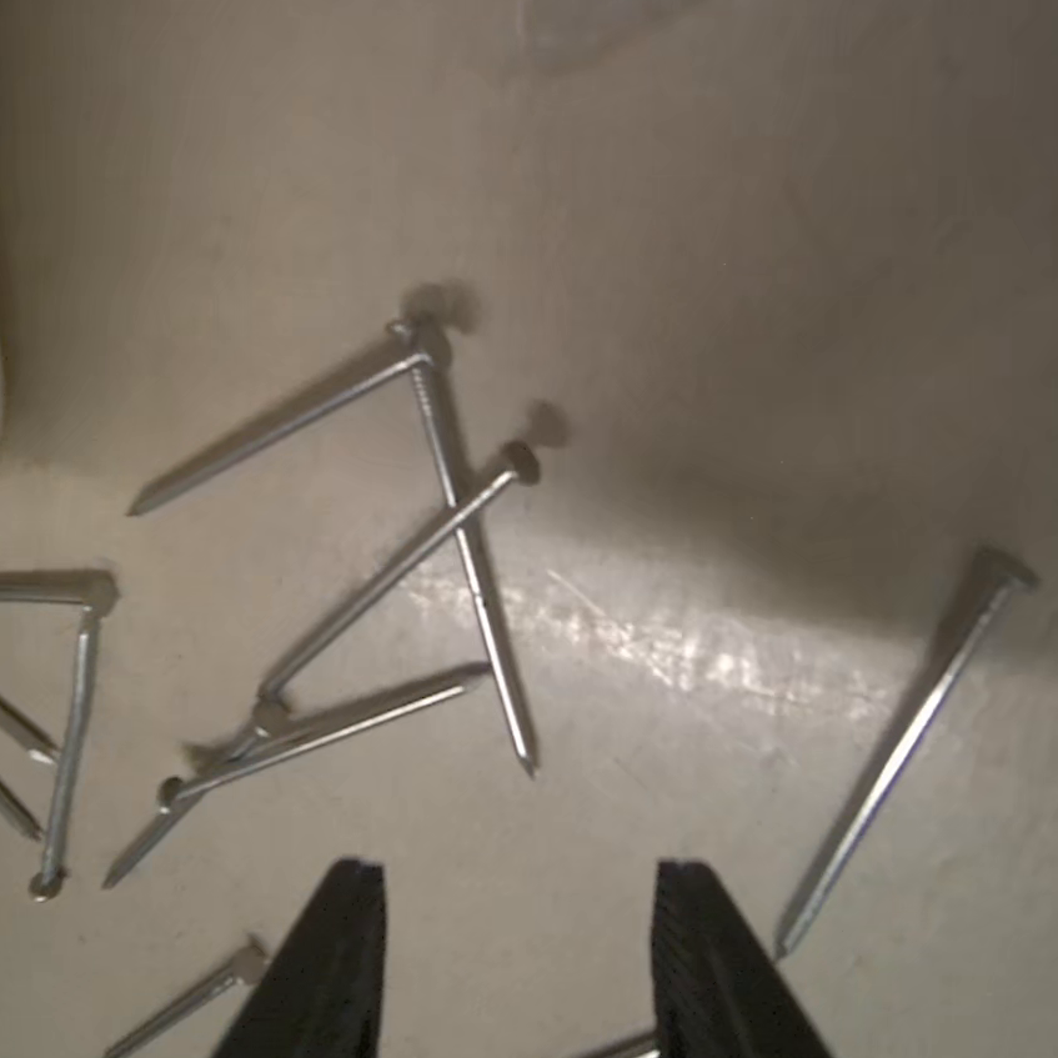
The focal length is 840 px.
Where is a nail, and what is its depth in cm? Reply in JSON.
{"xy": [994, 578], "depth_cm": 11.1}
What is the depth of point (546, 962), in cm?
15.5
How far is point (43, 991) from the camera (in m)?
0.21
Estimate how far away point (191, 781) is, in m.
0.17
